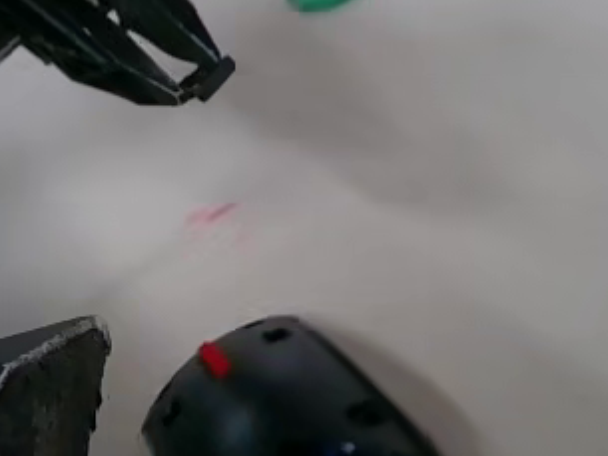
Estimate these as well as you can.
Query: Kindly provide the distance between the surface at <284, 441> and the surface at <433, 100>. Report lengths in centimetres. Return JSON.
Result: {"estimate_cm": 17}
Query: the depth at the surface at <236, 295>? Report lengths in centimetres. Return JSON.
Result: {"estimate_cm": 27}
Query: How far away from the viewer does the surface at <158, 315> sit? Report lengths in centimetres. Return JSON.
Result: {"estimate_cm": 28}
Query: Could you check which is nearer to the camera, the surface at <435, 146> or the surface at <407, 365>? Return JSON.
Result: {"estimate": "surface at <407, 365>"}
Query: Guess how far the surface at <72, 327> is from the lens. Report lengths in centimetres. Return JSON.
Result: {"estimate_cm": 9}
Query: Work out whether the surface at <433, 100> or the surface at <284, 441> is the more distant one. Return JSON.
Result: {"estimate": "surface at <433, 100>"}
